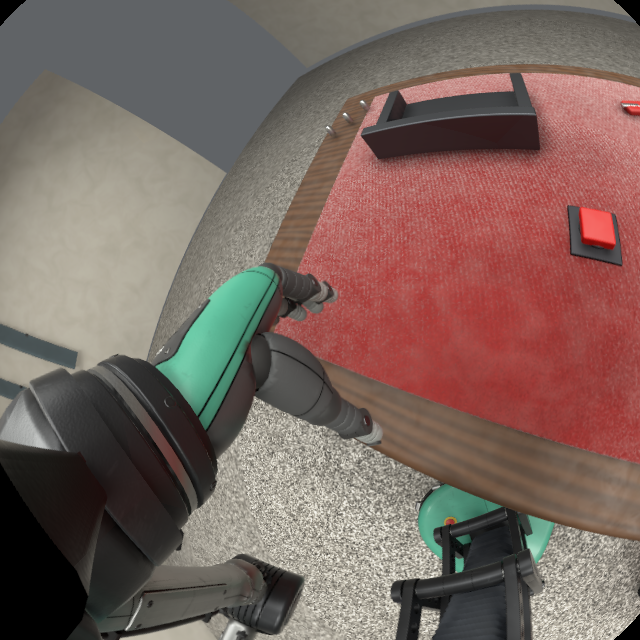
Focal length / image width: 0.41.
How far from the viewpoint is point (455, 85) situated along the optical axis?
0.439m

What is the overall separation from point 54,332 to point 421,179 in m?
4.981

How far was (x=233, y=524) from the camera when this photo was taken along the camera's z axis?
61.82 inches

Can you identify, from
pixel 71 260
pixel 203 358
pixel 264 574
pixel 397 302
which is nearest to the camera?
pixel 203 358

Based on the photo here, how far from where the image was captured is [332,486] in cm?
123.2

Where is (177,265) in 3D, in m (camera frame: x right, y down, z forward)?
(-2.532, -0.968, 4.116)

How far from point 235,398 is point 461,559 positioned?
107.8cm

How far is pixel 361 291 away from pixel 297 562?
175.0cm

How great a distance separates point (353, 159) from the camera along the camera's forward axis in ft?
1.911

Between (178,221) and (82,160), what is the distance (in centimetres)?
217.6

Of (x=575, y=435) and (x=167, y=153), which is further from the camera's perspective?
(x=167, y=153)

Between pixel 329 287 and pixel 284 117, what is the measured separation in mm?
4954

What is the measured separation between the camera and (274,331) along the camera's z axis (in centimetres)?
55.9

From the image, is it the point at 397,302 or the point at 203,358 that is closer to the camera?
the point at 203,358

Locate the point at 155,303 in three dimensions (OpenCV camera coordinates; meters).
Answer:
(-2.873, -0.288, 3.951)

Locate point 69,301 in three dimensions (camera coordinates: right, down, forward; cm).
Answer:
(-396.6, -29.3, 279.1)

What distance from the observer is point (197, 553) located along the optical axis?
173.4 centimetres

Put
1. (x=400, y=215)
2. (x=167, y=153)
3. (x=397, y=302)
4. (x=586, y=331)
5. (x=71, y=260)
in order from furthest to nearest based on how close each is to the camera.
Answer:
(x=167, y=153), (x=71, y=260), (x=400, y=215), (x=397, y=302), (x=586, y=331)

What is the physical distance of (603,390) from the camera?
0.561 feet

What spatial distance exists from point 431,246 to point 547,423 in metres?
0.312

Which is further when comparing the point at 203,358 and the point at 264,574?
the point at 264,574

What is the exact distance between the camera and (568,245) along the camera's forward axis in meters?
0.239

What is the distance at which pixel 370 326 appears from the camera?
41.5 centimetres
